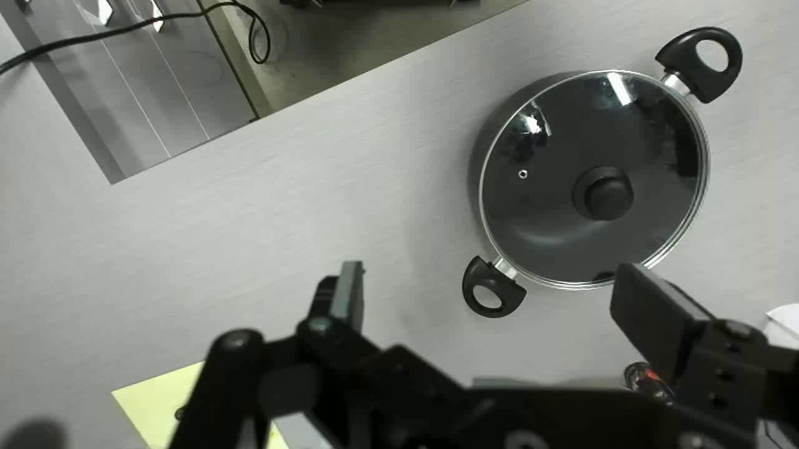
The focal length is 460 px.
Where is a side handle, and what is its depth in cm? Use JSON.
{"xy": [481, 275], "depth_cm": 55.6}
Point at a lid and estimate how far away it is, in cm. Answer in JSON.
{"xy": [595, 176], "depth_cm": 48.4}
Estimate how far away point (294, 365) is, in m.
0.11
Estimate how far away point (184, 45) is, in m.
1.20
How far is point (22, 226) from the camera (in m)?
0.66
